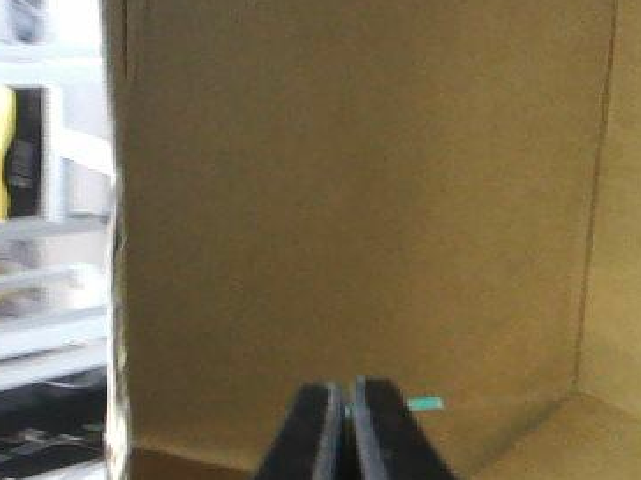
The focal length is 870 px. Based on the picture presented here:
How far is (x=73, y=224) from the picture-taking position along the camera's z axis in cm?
258.5

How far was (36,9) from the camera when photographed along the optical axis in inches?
121.35

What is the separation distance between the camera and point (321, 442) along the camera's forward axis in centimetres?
9.8

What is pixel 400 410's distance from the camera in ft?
0.35

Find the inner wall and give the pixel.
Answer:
[360,106]

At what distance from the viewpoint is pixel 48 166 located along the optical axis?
2666 millimetres

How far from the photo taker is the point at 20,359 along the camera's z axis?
1.84m

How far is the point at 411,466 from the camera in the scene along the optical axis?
0.09 meters
